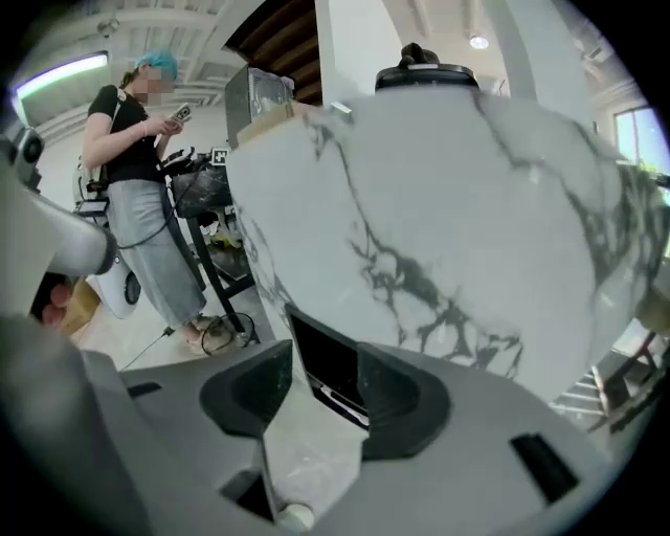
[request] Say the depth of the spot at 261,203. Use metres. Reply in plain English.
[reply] Looking through the camera, the spot at 261,203 is about 0.165 m away.
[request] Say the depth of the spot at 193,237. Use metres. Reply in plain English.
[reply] Looking through the camera, the spot at 193,237 is about 0.487 m away.
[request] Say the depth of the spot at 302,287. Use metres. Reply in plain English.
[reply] Looking through the camera, the spot at 302,287 is about 0.188 m away.
